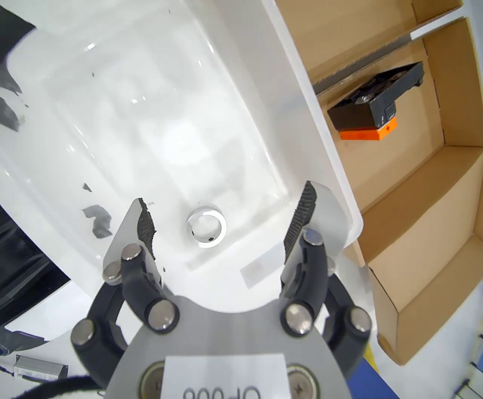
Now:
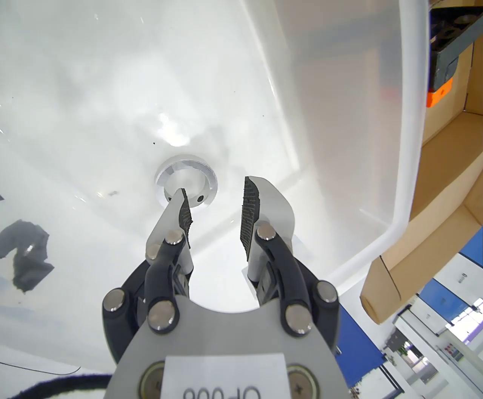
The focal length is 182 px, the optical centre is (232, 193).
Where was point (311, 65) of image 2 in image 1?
[276, 119]
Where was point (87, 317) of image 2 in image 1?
hidden
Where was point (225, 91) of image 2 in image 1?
[228, 138]
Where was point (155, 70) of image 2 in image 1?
[187, 127]
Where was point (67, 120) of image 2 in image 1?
[133, 154]
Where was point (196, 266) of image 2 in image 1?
[205, 275]
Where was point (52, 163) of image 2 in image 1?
[118, 180]
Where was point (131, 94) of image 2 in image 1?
[172, 140]
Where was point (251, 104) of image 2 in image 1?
[246, 146]
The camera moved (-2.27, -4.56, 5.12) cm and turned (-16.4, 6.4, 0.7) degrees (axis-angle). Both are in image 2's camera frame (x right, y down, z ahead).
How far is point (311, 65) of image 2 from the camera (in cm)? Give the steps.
In image 1: (276, 119)
Lens distortion: too large to triangulate
Depth ≈ 10.1 cm
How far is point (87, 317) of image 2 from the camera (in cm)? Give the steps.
In image 1: hidden, so can't triangulate
Depth ≈ 20.4 cm
